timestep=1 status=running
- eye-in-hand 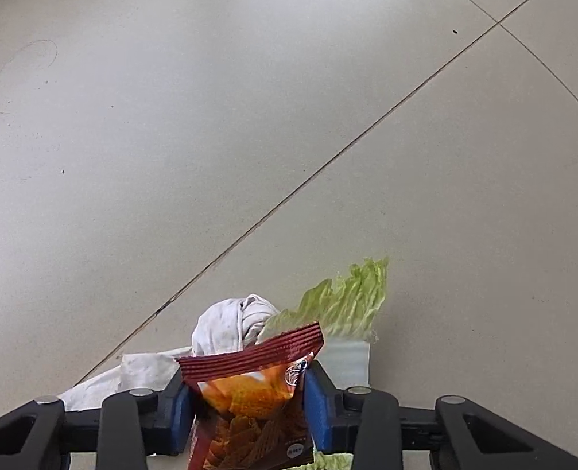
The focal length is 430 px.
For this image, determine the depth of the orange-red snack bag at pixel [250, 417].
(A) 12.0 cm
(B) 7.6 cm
A
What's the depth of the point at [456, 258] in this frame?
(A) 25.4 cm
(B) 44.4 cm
A
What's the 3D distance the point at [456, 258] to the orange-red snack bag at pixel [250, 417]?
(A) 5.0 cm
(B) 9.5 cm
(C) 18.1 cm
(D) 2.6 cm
C
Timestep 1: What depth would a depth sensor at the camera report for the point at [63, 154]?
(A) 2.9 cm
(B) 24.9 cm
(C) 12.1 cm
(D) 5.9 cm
B
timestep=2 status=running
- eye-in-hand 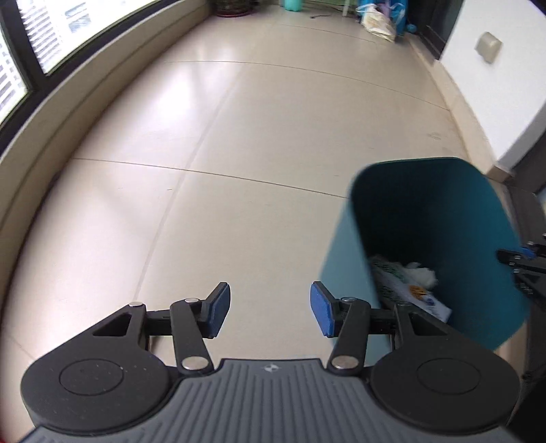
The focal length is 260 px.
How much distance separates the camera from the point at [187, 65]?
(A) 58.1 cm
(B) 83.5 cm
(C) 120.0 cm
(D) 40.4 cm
B
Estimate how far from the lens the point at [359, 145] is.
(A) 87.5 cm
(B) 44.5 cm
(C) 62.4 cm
C
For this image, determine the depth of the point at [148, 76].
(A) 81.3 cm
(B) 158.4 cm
A
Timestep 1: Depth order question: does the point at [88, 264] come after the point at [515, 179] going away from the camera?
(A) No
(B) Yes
A
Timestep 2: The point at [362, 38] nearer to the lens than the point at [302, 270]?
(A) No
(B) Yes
A
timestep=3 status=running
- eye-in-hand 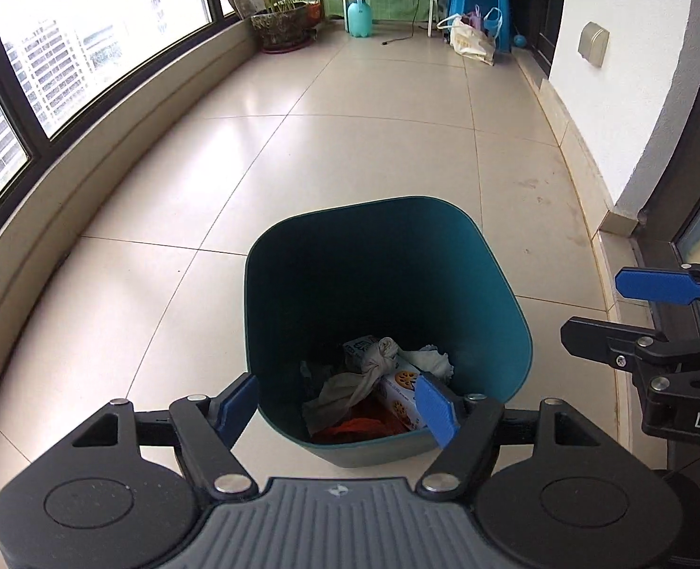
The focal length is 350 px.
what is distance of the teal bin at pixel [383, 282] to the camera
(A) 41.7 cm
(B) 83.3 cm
A
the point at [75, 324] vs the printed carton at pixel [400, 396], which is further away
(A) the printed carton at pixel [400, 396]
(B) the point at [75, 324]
B
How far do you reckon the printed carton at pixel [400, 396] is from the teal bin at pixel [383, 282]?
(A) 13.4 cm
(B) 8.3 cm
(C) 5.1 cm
A
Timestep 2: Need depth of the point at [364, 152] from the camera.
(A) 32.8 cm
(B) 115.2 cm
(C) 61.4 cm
C
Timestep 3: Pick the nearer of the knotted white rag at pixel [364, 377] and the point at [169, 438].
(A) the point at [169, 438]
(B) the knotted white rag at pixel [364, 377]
A
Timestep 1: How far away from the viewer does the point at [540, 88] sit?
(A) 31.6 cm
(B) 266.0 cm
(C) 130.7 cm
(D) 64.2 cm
A
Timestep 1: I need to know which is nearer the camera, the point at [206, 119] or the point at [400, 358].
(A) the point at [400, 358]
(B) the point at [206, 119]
A
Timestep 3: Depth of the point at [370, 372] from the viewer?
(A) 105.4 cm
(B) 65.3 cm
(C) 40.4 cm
C
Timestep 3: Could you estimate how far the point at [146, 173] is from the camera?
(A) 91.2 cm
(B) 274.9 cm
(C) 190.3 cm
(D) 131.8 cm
A
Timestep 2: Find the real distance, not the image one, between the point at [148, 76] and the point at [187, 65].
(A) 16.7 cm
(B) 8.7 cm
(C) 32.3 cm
A
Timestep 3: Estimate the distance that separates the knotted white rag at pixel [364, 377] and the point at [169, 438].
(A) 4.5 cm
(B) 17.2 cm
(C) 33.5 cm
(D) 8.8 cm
C
